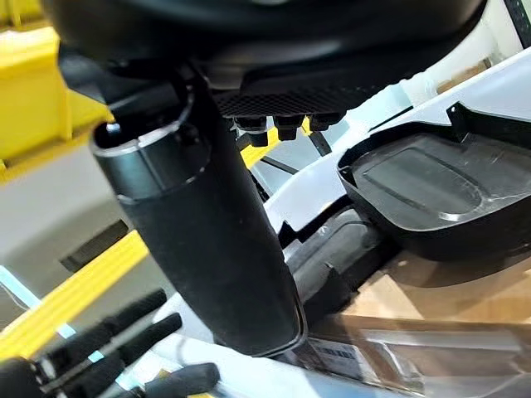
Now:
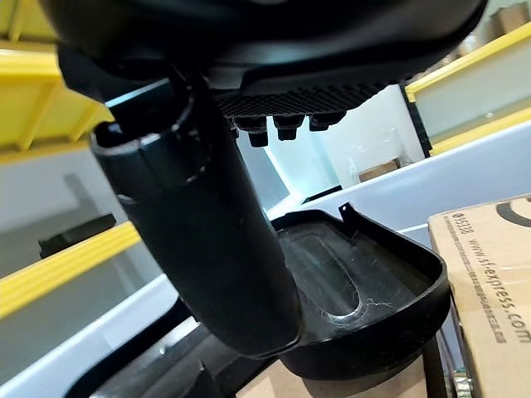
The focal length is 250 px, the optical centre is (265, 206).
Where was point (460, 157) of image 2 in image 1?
out of view
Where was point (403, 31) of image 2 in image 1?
on the gripper
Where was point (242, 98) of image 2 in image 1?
on the gripper
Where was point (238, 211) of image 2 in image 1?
on the gripper
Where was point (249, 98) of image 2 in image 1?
on the gripper
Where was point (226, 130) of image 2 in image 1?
on the gripper
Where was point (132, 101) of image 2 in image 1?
on the gripper
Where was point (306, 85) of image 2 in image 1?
on the gripper
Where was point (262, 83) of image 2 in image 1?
on the gripper
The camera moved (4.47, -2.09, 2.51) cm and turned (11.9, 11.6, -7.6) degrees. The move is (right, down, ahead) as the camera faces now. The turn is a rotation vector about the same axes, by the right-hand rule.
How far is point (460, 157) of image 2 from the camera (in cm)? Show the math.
Same point in image 1: out of view, so can't triangulate
Estimated depth ≈ 30.7 cm
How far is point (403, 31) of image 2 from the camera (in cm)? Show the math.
Same point in image 1: it moves with the camera, so can't triangulate
Estimated depth ≈ 4.3 cm
